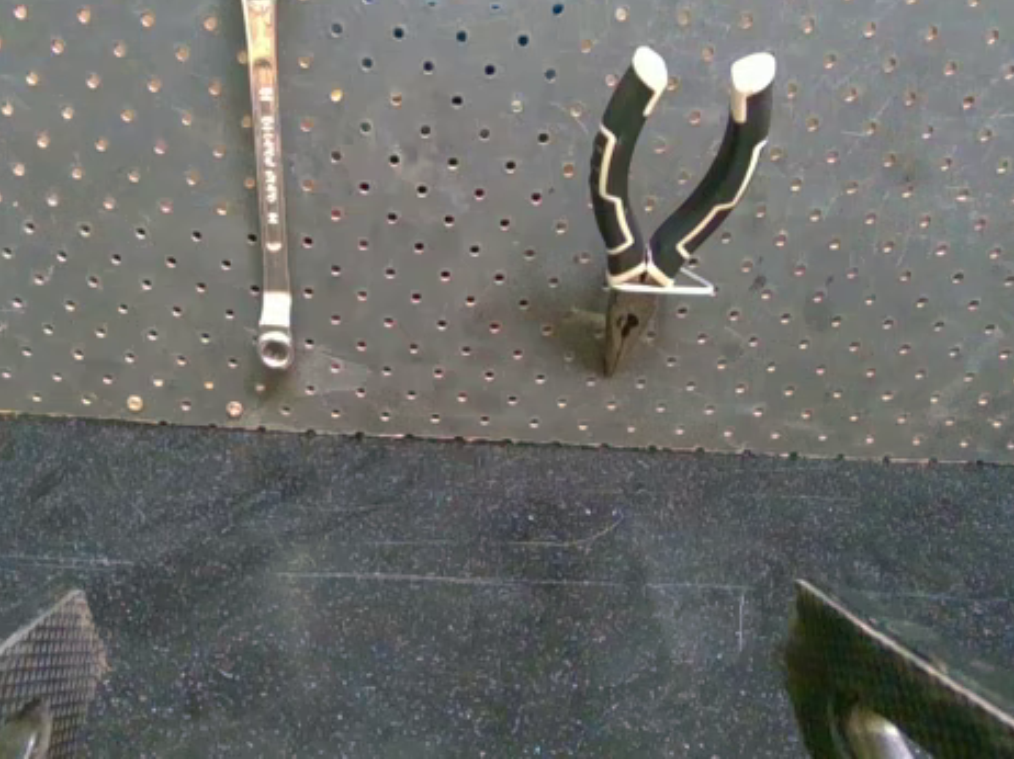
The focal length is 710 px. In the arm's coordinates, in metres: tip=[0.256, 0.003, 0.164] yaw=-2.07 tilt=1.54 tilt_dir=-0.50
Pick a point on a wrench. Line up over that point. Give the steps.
Wrench: pixel (262, 167)
Spot straight below the gripper: below the image
Error right in the image ≈ -0.087 m
Error up in the image ≈ 0.247 m
Image right, in the arm's axes = (cos(yaw), sin(yaw)) = (cos(-2.07), sin(-2.07)) = (-0.479, -0.878)
Image up, in the arm's axes = (-sin(yaw), cos(yaw)) = (0.878, -0.479)
Move = error right × image right + error up × image up = -0.087 × (-0.479, -0.878) + 0.247 × (0.878, -0.479) = (0.259, -0.042) m
Goal = tip + move = (0.256, 0.003) + (0.259, -0.042) = (0.515, -0.039) m
Distance to move = √(0.259² + (-0.042)²) = 0.262 m
Lined up before moving (within 0.02 m)? 0.262 ≥ 0.02, so no
